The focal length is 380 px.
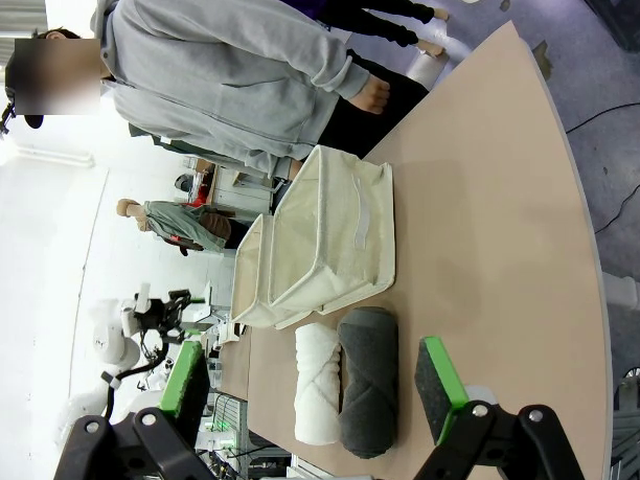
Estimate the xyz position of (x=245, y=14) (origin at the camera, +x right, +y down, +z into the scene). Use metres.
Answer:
(-0.130, -0.396, 0.577)

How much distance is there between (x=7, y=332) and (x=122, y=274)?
2.006 metres

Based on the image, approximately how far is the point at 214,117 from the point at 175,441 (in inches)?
30.91

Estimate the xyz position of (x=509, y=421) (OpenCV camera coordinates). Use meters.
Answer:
(0.053, 0.051, 0.089)

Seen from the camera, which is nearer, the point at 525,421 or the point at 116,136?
the point at 525,421

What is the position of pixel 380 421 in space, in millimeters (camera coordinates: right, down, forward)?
(79, 237, 454)

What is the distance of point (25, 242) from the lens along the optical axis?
450.8 centimetres

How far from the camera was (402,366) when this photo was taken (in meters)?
0.505

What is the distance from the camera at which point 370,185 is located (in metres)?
0.611

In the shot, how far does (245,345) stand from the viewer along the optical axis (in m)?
2.244

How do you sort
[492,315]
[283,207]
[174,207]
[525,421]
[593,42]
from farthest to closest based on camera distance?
[174,207], [593,42], [283,207], [492,315], [525,421]

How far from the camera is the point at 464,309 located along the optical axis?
41.8 centimetres

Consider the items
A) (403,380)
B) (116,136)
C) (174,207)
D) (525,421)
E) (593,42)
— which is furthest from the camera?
(116,136)

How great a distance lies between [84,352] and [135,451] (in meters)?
5.398

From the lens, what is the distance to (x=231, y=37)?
0.605 meters

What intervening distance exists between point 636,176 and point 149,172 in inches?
261.81

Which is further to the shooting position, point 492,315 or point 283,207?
point 283,207

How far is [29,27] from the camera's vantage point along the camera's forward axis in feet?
8.671

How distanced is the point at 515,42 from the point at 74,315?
5.607 m

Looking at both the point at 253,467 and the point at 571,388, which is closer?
the point at 571,388

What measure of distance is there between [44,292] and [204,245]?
3.543m

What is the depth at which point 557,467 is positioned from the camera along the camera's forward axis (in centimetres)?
6.5

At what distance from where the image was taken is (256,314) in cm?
86.5
